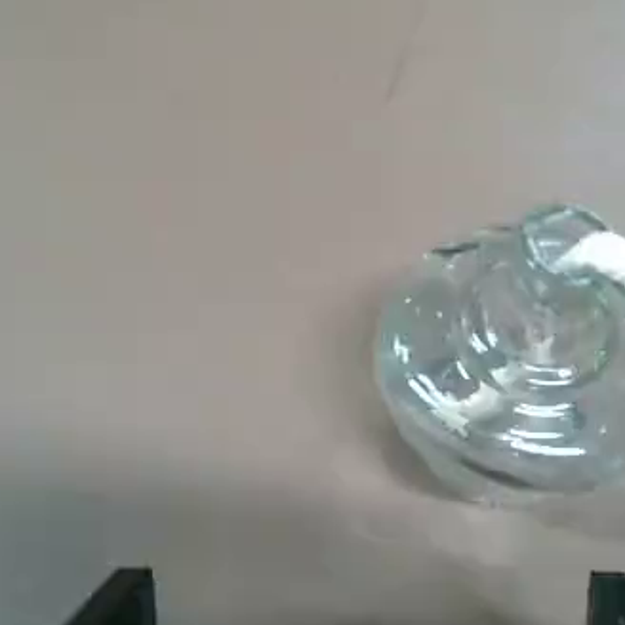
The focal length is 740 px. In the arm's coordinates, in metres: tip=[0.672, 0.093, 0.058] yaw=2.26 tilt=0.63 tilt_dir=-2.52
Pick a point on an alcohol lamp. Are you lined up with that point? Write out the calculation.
Alcohol lamp: pixel (528, 361)
Going straight down, the gripper lands at: (377, 621)
Gap right in the picture ~ 0.041 m
Gap up in the picture ~ 0.065 m
Picture right, in the arm's axes = (cos(yaw), sin(yaw)) = (cos(2.26), sin(2.26)) = (-0.636, 0.772)
Picture up, in the arm's axes = (-sin(yaw), cos(yaw)) = (-0.772, -0.636)
Move = gap right * picture right + gap up * picture up = 0.041 * (-0.636, 0.772) + 0.065 * (-0.772, -0.636) = (-0.076, -0.010) m
Goal = tip + move = (0.672, 0.093) + (-0.076, -0.010) = (0.596, 0.083) m
Length of the move = sqrt((-0.076)**2 + (-0.010)**2) = 0.077 m
Lined up (within 0.02 m)? 0.077 >= 0.02, so no
